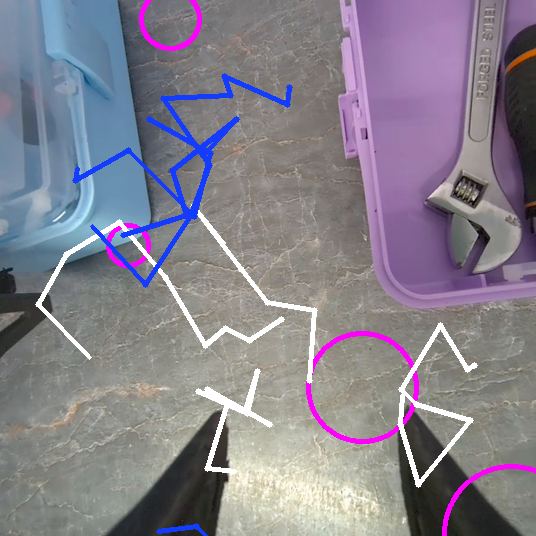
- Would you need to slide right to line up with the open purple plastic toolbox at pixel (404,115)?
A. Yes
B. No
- A.
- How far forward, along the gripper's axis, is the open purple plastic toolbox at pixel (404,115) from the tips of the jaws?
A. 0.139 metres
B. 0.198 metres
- B.
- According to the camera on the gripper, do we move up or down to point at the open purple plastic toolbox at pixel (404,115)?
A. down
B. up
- B.
